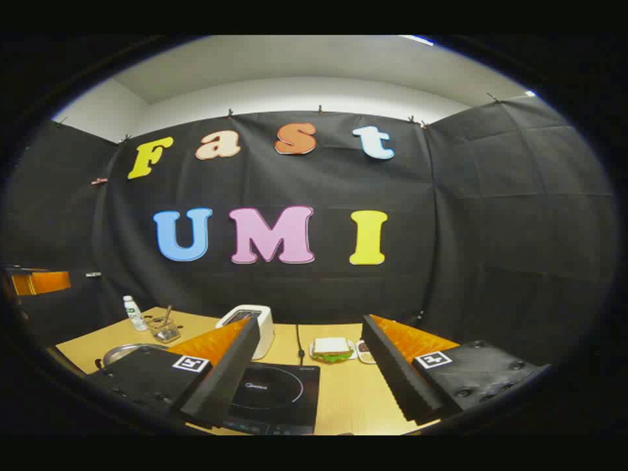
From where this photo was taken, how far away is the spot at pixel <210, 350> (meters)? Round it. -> 0.08 meters
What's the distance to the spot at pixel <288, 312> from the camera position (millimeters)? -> 828 millimeters
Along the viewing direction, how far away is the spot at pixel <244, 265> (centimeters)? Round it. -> 83 centimeters
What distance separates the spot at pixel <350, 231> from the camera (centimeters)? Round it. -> 83 centimeters
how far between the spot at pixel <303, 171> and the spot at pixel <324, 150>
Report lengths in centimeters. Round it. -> 16 centimeters
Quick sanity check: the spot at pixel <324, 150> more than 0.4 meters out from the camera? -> yep
